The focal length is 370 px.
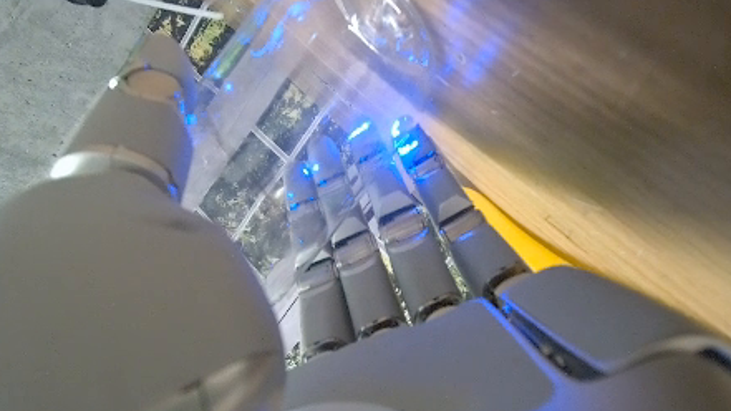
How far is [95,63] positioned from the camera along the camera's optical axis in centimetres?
84.0

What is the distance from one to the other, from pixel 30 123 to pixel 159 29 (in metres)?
0.326

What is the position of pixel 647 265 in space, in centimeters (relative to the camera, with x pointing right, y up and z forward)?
(9.9, -2.0, 12.8)

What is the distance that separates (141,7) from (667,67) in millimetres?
1011

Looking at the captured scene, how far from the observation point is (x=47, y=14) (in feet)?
2.415

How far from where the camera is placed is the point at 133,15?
842 mm

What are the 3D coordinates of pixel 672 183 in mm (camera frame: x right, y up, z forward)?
(71, 4, 85)

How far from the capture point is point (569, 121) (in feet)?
0.323

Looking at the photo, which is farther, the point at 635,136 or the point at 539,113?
the point at 539,113

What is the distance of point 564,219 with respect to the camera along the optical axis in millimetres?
155

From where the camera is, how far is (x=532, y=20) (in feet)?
0.266

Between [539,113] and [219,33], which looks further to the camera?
[219,33]

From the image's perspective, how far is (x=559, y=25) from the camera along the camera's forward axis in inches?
2.99

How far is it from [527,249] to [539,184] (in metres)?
0.072

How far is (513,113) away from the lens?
0.119 metres

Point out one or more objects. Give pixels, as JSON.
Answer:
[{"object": "yellow strip", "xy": [516, 247]}, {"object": "bottle", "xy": [345, 7]}]

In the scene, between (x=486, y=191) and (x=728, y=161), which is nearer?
(x=728, y=161)
